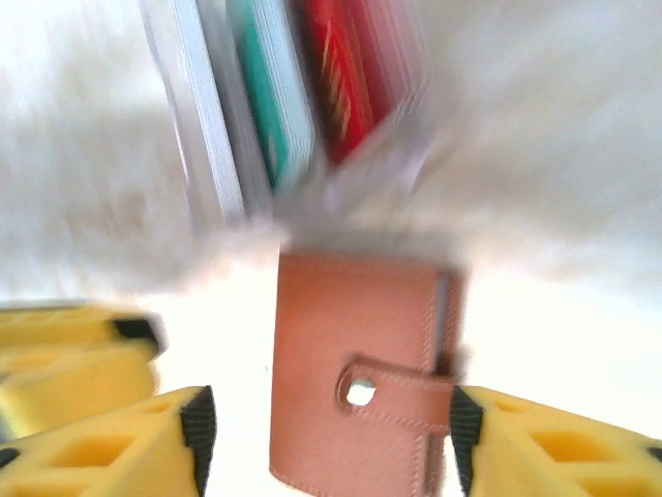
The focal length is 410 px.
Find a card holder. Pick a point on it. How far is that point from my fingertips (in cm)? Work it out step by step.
Where the fingertips would meet: pixel (333, 406), depth: about 9.3 cm
Card holder: pixel (366, 344), depth: about 16.3 cm
Ahead = object depth - fingertip depth = 16.3 - 9.3 = 7.0 cm
Right of the fingertips: about 1.4 cm
Down from the fingertips: about 0.1 cm
Total distance = sqrt(ahead^2 + right^2 + down^2) = sqrt(7.0^2 + 1.4^2 + 0.1^2) = 7.1 cm
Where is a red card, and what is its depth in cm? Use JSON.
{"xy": [334, 51], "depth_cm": 11.7}
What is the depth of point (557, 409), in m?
0.076
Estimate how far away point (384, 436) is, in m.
0.160
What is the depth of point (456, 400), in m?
0.089
